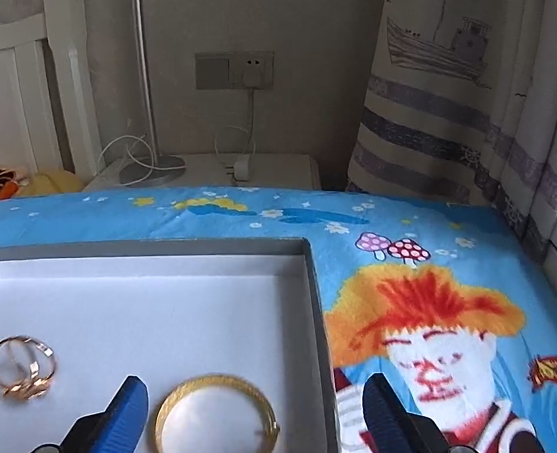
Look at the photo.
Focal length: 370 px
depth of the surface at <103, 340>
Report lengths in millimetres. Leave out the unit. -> 201
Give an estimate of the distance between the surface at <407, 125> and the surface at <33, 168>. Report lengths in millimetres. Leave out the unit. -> 912
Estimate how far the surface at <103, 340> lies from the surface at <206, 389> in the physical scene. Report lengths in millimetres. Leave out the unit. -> 78
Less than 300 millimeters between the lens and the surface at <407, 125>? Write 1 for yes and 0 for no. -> 0
